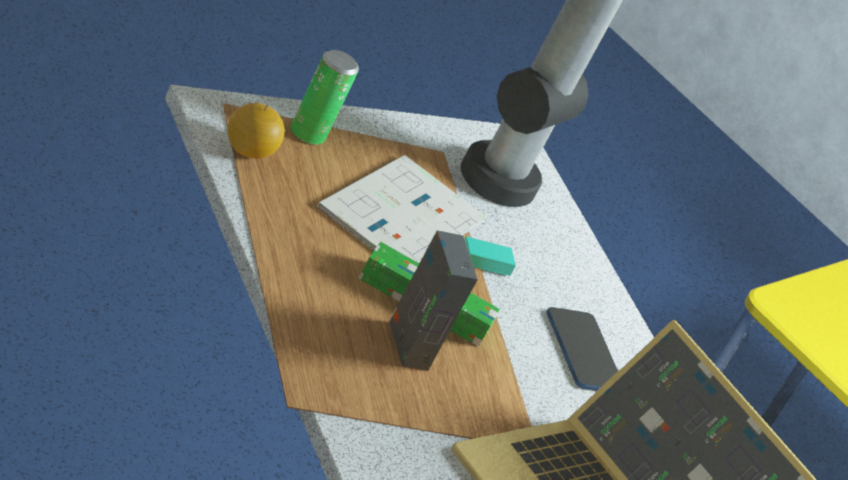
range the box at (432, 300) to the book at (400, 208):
1.1 ft.
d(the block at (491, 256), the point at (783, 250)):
7.9 ft.
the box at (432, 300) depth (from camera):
9.8 ft.
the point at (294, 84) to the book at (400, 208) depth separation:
6.4 ft.
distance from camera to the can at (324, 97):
10.8 ft.
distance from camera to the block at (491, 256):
10.7 ft.
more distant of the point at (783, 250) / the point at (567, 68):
The point at (783, 250).
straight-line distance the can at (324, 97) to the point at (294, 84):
6.5 ft.
